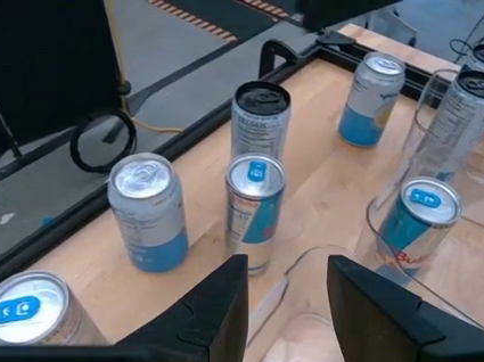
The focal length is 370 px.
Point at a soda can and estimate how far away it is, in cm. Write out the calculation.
Position in the image: (145, 186)
Endpoints: (115, 217), (183, 208)
Apparent size = √((183 - 115)² + (217 - 208)²) = 69 px
Real size ≈ 6.0 cm
Depth = focal length · real size / apparent size = 370 · 6.0 / 69 = 32.2 cm
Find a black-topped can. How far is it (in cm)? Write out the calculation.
Position in the image: (261, 101)
Endpoints: (231, 118), (288, 121)
Apparent size = √((288 - 231)² + (121 - 118)²) = 57 px
Real size ≈ 5.4 cm
Depth = focal length · real size / apparent size = 370 · 5.4 / 57 = 35.1 cm
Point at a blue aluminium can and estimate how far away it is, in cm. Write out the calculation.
Position in the image: (379, 70)
Endpoints: (353, 143), (388, 54)
Apparent size = √((388 - 353)² + (143 - 54)²) = 96 px
Real size ≈ 12.8 cm
Depth = focal length · real size / apparent size = 370 · 12.8 / 96 = 49.3 cm
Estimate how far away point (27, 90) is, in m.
1.500
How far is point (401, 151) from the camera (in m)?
0.564
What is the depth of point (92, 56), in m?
1.538
